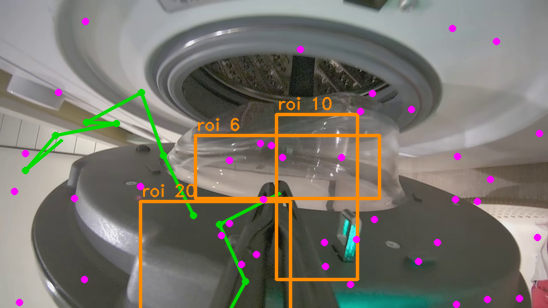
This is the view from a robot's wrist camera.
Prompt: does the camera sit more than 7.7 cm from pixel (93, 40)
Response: Yes

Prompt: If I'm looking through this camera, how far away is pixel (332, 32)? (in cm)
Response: Estimated at 14.2 cm.

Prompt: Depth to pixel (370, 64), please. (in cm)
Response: It's 15.8 cm away.

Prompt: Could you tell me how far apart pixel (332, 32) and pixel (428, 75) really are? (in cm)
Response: Looks like 10.2 cm.

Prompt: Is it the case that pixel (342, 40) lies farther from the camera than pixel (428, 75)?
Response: No

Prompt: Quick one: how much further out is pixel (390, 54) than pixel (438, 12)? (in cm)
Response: The gap is 3.7 cm.

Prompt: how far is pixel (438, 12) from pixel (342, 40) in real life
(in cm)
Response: I get 5.7 cm.

